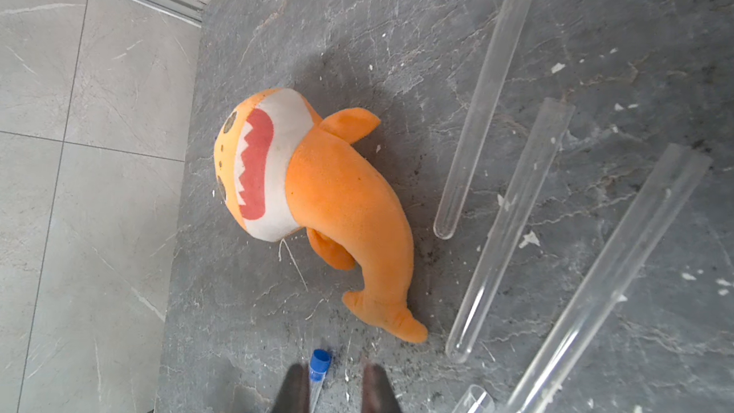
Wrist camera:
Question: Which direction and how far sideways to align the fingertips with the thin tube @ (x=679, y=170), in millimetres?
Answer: Right: 141 mm

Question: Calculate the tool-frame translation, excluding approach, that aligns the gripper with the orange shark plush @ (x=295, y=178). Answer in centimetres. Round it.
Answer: Left: 3 cm and down: 4 cm

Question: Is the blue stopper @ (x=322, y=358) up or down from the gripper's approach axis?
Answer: Down

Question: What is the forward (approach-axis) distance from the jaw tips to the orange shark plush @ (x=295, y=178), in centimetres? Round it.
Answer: 17 cm

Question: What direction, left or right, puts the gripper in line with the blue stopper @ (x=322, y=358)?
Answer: Left

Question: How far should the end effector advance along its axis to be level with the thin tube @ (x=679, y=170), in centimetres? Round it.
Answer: 8 cm

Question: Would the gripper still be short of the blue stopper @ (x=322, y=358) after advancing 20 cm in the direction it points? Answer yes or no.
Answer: No

